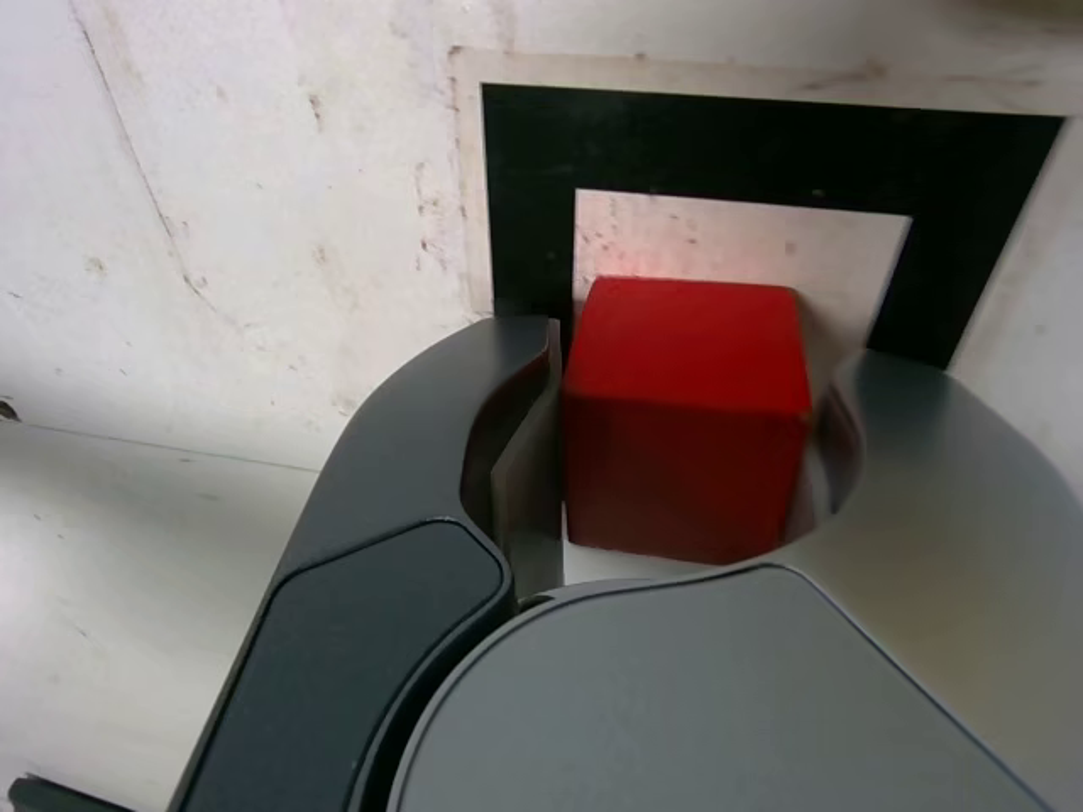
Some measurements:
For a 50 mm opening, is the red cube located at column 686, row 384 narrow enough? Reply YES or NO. YES
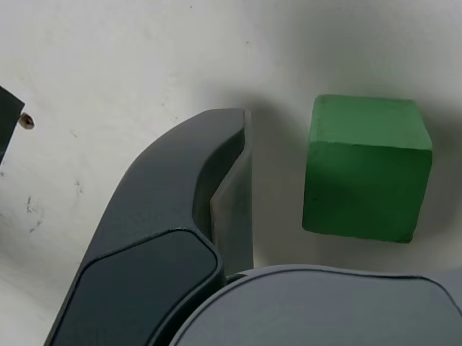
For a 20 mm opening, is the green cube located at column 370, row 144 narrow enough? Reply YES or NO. NO
